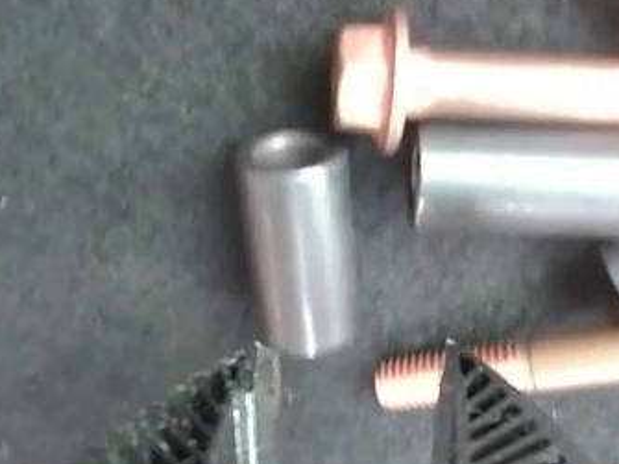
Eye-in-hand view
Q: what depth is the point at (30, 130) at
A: Around 0.157 m
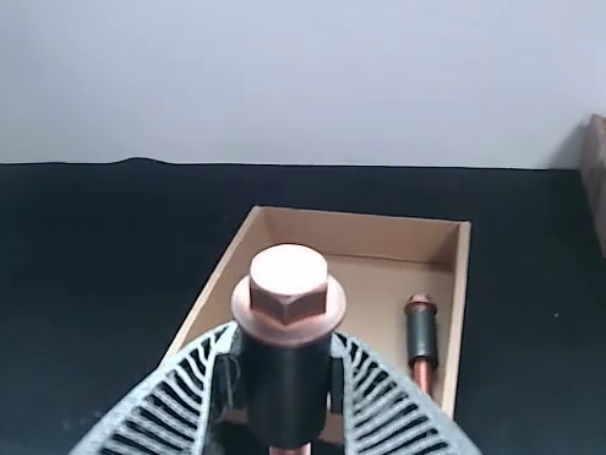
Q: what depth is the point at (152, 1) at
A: Around 0.453 m
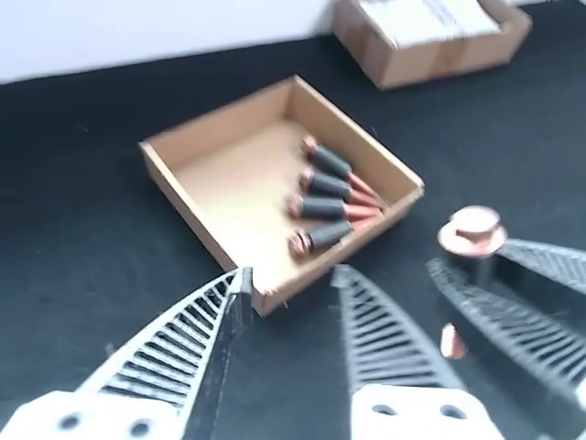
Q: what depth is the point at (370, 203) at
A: Around 0.359 m
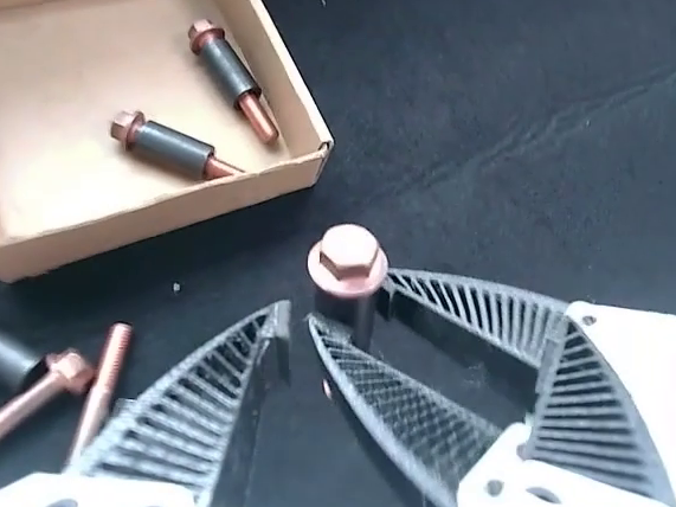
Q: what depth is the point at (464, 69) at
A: Around 0.302 m
